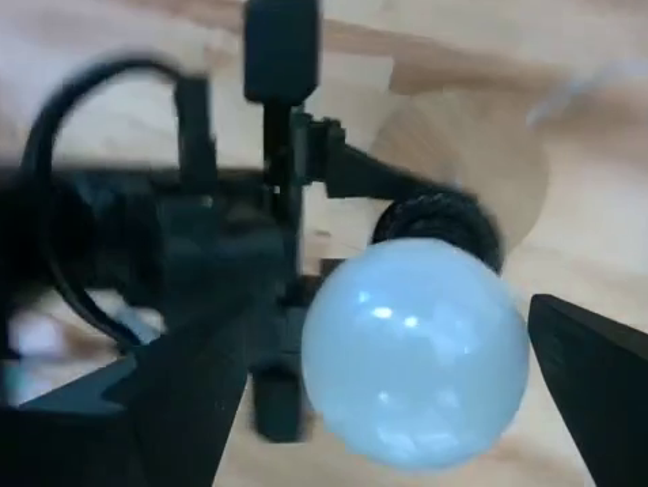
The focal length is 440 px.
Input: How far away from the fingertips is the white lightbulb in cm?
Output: 1.6 cm.
